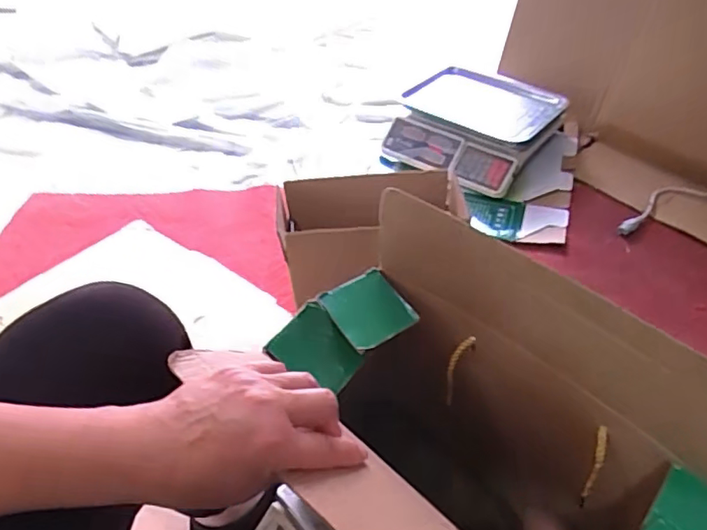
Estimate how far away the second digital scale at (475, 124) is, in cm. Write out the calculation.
Edge pixels: (401, 95), (541, 147)
True span ≈ 35.2 cm
Span in the image = √((541 − 401)² + (147 − 95)²) = 149 px
Focal length ≈ 560 px
Distance = focal length × true span ÷ span in the image = 560 × 35.2 ÷ 149 = 132.3 cm
